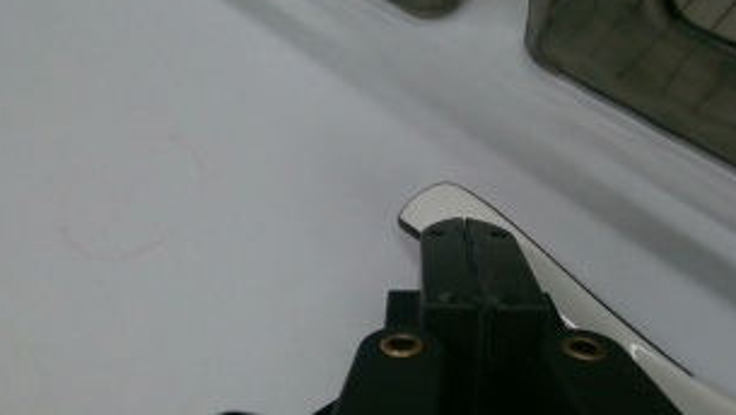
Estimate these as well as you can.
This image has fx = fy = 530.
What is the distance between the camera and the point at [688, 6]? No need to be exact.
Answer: 15 cm
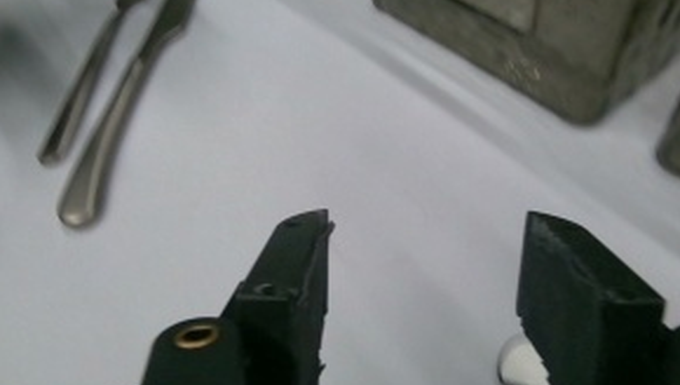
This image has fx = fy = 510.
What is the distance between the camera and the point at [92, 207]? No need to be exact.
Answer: 23 cm
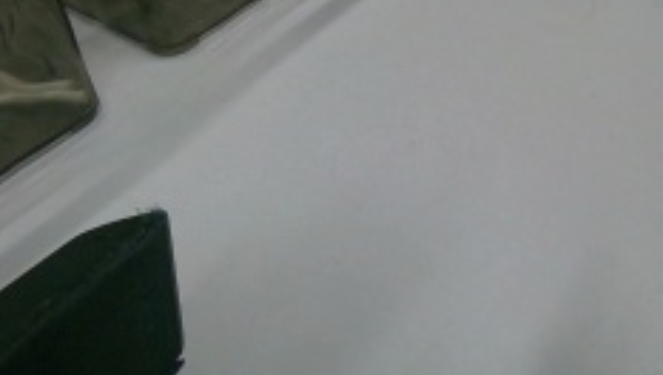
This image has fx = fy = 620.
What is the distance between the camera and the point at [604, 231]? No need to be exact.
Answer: 17 cm
